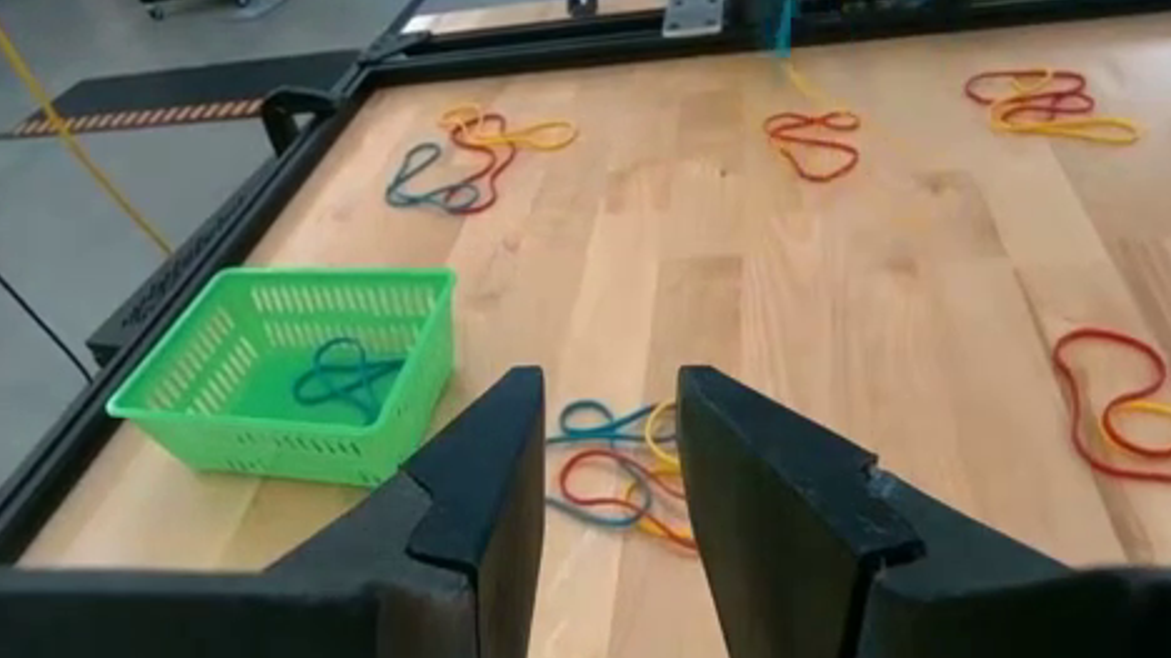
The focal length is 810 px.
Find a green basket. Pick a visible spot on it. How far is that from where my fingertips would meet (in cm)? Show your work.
Where the fingertips would meet: pixel (612, 417), depth ≈ 11.0 cm
Green basket: pixel (206, 394), depth ≈ 44.6 cm
Ahead = object depth - fingertip depth = 44.6 - 11.0 = 33.6 cm
Right of the fingertips ≈ -19.2 cm
Down from the fingertips ≈ 4.6 cm
Straight-line distance = √(ahead² + right² + down²) = √(33.6² + (-19.2)² + 4.6²) = 39.0 cm
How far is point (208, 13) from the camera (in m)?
3.993
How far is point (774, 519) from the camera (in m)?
0.074
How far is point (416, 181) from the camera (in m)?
0.627
